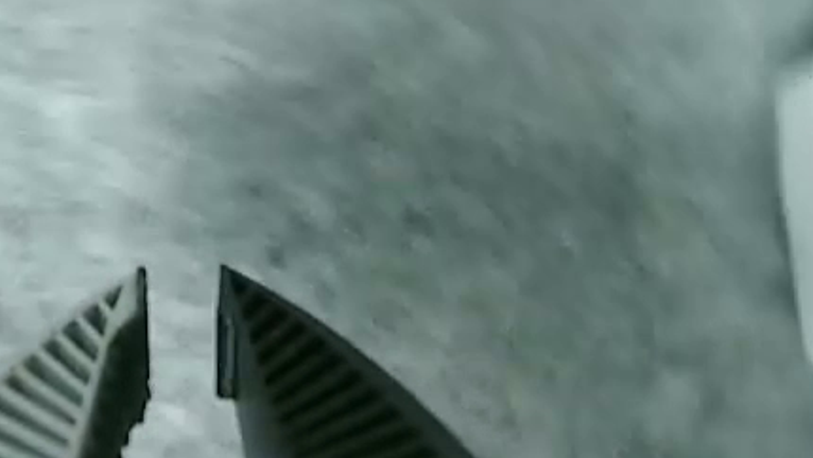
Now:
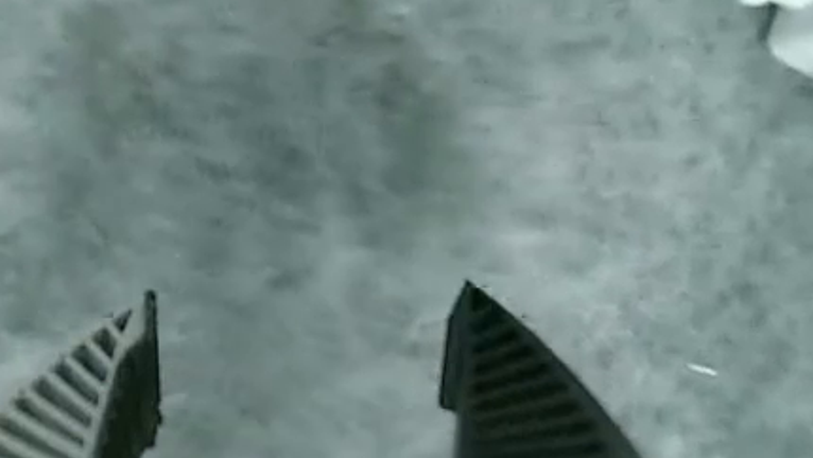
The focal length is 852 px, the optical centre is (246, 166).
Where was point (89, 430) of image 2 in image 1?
on the gripper
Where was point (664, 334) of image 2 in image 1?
out of view
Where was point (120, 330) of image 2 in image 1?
on the gripper
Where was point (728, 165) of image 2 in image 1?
out of view
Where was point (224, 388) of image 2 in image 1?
out of view
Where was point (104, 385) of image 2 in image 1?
on the gripper
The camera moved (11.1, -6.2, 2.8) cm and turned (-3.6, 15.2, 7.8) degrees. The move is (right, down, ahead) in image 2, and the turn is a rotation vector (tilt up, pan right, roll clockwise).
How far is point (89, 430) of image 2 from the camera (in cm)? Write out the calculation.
In image 1: it moves with the camera, so can't triangulate
Estimated depth ≈ 9.4 cm
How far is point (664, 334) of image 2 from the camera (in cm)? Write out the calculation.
In image 1: out of view, so can't triangulate
Estimated depth ≈ 16.2 cm
